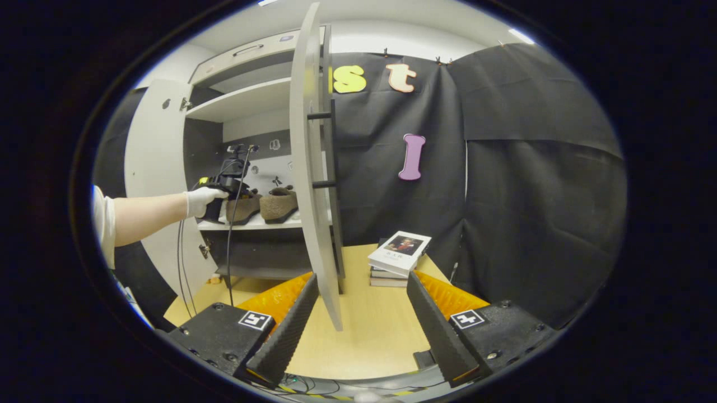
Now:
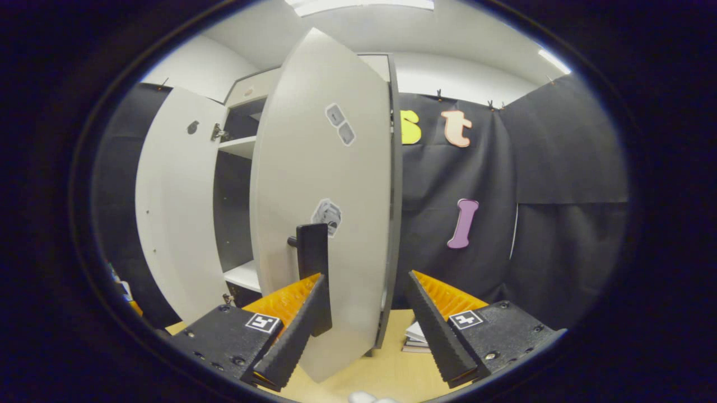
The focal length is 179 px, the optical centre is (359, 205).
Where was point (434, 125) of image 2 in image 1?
[379, 75]
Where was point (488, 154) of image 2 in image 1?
[434, 98]
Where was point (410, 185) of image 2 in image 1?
[358, 125]
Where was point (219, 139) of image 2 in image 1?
[186, 108]
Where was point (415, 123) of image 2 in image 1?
[361, 75]
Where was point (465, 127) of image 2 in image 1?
[409, 77]
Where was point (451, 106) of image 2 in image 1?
[397, 60]
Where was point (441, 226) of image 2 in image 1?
[391, 159]
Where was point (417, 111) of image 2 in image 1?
[362, 65]
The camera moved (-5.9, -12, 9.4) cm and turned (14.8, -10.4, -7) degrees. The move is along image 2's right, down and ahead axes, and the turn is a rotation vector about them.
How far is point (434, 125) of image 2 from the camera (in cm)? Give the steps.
Same point in image 1: (379, 75)
Lens distortion: too large to triangulate
Depth ≈ 88.1 cm
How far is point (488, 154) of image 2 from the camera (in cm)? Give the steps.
Same point in image 1: (434, 98)
Lens distortion: too large to triangulate
Depth ≈ 80.3 cm
